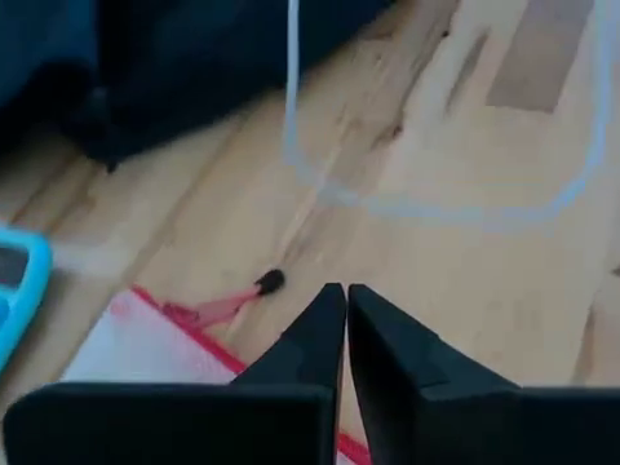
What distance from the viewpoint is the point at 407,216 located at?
0.266 meters

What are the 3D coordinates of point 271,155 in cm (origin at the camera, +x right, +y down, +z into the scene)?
(-3.0, -6.0, 32.6)

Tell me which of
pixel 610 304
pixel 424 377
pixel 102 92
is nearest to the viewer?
pixel 424 377

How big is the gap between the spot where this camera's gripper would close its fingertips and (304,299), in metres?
0.147

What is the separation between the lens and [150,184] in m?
0.346

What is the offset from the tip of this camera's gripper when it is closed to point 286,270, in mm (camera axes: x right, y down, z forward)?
(-23, 4, 159)

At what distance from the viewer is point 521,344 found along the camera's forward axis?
0.210 metres

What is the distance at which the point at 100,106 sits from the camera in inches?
12.76

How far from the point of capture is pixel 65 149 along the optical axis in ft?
1.331

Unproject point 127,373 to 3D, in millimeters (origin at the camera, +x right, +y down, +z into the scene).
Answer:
(-103, 80, 232)

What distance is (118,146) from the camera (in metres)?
0.356

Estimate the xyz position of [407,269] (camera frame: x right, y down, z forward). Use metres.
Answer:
(0.057, 0.022, 0.247)

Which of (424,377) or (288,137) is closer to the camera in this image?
(424,377)

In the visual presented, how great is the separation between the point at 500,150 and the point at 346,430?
19.6cm

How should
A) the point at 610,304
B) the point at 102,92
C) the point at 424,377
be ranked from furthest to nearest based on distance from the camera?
the point at 102,92, the point at 610,304, the point at 424,377

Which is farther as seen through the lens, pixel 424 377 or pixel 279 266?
pixel 279 266

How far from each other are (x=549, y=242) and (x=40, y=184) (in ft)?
1.385

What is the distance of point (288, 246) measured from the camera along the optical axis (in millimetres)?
278

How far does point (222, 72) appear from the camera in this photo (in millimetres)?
323

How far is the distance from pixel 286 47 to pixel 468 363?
319mm

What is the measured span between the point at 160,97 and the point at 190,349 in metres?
0.210

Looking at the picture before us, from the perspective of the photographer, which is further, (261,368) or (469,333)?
(469,333)

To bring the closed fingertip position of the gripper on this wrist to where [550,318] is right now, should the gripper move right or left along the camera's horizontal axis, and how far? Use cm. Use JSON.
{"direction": "right", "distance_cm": 11.4}

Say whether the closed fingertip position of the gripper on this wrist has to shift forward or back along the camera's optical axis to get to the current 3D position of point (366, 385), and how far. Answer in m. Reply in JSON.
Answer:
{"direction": "back", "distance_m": 0.028}

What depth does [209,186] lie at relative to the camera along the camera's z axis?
0.327 m

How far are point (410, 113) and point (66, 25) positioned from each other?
275 millimetres

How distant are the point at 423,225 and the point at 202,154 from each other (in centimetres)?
19.3
